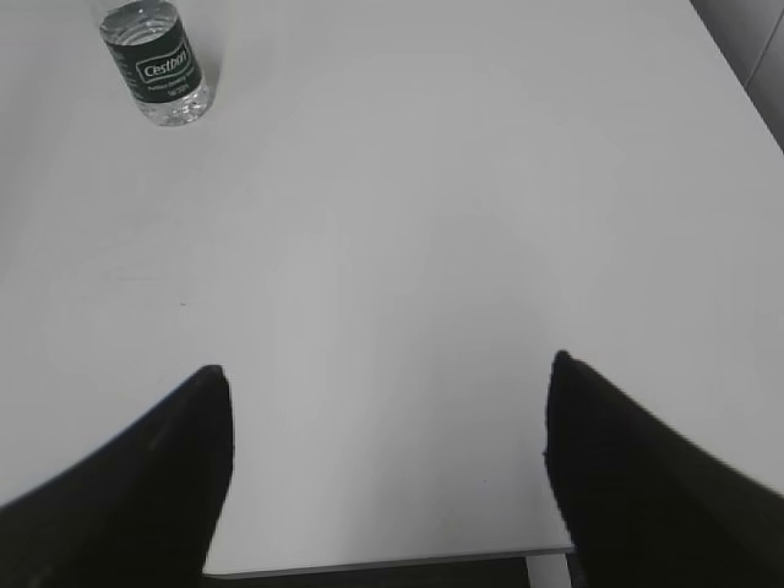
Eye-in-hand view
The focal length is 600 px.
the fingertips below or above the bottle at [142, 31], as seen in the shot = below
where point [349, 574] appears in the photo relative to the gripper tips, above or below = below
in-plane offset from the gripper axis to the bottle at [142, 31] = 0.171 m to the left, 0.050 m up
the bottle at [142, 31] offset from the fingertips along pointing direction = 0.378 m
